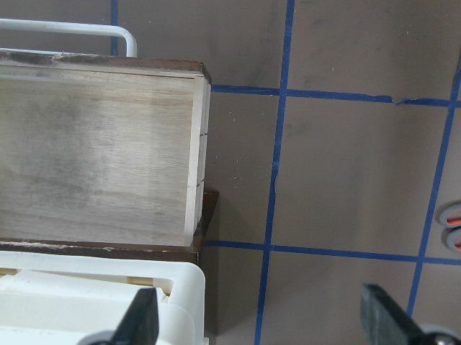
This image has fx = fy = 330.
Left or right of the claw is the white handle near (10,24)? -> left
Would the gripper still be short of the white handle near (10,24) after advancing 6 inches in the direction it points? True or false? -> true
